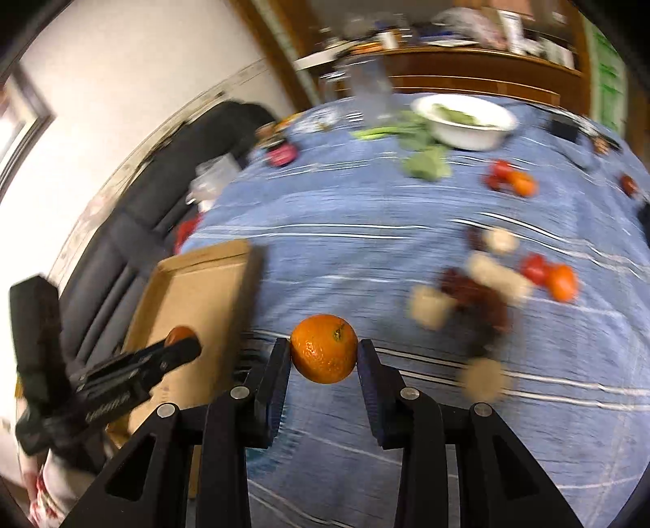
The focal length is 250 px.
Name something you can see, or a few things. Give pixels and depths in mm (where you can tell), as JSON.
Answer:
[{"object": "larger orange", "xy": [324, 349], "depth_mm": 109}, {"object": "blue plaid cloth", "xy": [366, 252], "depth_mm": 261}, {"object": "white bowl", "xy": [467, 122]}]

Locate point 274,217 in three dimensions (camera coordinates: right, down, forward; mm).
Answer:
(-69, -93, 356)

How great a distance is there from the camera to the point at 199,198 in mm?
773

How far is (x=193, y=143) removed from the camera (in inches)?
38.34

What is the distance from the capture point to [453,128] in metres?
0.25

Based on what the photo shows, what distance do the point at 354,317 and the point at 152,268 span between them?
1081 mm

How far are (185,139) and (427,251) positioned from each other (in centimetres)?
126.0

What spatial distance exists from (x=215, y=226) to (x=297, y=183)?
165 mm

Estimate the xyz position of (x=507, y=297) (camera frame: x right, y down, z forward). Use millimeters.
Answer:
(150, 14, 160)

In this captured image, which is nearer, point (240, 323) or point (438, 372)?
point (438, 372)

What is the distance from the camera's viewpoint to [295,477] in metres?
0.16

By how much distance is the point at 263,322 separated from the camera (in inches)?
10.32

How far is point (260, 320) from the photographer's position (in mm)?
265

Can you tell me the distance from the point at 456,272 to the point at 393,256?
6.8 centimetres

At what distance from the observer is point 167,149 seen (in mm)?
947

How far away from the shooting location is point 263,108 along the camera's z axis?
1.14 meters

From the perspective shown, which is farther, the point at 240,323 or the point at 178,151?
the point at 178,151

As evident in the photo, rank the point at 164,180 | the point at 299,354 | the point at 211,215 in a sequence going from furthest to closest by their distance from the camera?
the point at 164,180
the point at 211,215
the point at 299,354
